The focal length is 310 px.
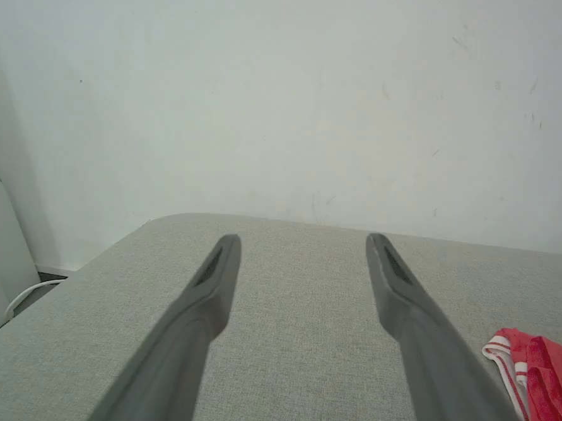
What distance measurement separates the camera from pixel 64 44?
63.9 centimetres

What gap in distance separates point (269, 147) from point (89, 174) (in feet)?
1.497

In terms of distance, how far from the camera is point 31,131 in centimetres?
75.6

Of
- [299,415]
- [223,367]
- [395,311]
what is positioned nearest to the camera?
[395,311]

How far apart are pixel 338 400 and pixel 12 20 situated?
0.897 metres

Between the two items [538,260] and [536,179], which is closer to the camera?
[538,260]

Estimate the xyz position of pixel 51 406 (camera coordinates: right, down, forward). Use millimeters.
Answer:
(-178, 153, 253)

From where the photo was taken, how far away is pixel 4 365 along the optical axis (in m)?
0.289

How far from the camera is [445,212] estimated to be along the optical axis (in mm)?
620

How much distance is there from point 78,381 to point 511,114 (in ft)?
2.317

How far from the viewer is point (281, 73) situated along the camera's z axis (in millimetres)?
571

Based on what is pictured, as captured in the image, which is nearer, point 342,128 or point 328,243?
point 328,243

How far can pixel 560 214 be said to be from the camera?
0.563m

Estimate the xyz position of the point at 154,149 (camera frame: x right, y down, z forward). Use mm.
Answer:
(-279, -136, 706)

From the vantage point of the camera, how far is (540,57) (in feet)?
1.500

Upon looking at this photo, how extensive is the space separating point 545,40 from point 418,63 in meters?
0.209

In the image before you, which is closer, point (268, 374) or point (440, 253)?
point (268, 374)

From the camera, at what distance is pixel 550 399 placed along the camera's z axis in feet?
0.664

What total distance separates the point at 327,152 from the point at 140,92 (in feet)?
1.319

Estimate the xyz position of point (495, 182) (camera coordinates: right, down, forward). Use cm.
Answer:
(42.4, -5.5, 56.7)

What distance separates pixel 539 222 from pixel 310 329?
583 mm

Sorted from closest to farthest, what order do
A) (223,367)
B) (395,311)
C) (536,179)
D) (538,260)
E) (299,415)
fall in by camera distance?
(395,311) → (299,415) → (223,367) → (538,260) → (536,179)

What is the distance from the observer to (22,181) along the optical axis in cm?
83.7
